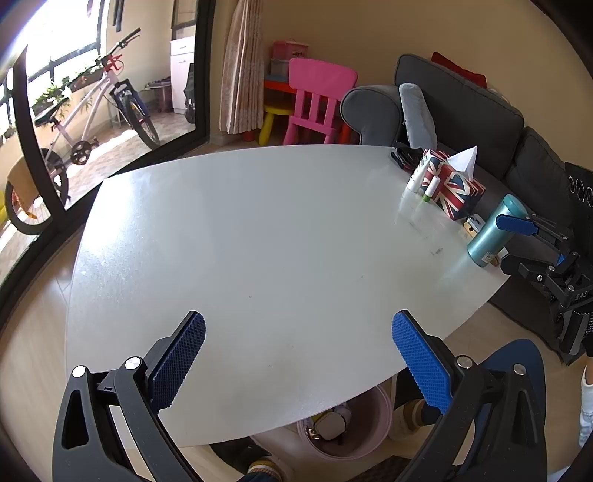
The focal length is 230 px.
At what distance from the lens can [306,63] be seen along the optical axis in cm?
87.4

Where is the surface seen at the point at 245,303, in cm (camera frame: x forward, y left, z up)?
(26.5, 6.5, -6.3)

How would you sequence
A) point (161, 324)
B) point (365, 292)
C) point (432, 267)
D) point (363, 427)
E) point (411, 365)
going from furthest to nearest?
1. point (363, 427)
2. point (432, 267)
3. point (365, 292)
4. point (161, 324)
5. point (411, 365)

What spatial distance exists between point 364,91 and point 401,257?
2.042 feet

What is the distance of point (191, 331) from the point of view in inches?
3.65

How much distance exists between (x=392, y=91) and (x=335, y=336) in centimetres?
84.7

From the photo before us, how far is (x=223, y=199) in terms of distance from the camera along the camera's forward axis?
37.7 cm

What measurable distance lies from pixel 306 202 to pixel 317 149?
234 millimetres

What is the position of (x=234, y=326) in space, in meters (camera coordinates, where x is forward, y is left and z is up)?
(0.245, 0.075, -0.087)

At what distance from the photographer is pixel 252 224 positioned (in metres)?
0.350

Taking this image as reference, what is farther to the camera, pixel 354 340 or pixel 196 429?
pixel 354 340

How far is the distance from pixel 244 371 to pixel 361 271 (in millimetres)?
207

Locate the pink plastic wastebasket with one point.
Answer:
(374, 441)

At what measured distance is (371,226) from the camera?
1.269ft

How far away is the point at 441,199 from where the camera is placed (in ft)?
1.535

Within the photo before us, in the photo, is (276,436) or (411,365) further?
(276,436)

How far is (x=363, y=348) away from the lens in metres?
0.249

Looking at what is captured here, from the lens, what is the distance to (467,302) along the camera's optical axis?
1.017 ft
